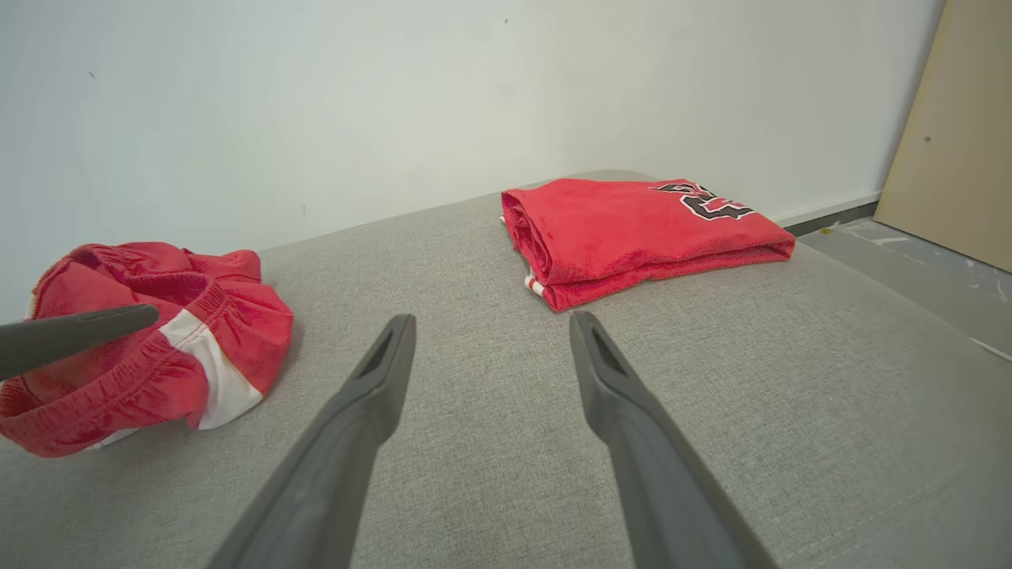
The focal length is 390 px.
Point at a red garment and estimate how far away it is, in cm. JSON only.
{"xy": [606, 235], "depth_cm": 29.1}
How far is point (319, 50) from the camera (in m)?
0.54
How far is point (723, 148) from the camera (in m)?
0.75
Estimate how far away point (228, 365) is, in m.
0.22
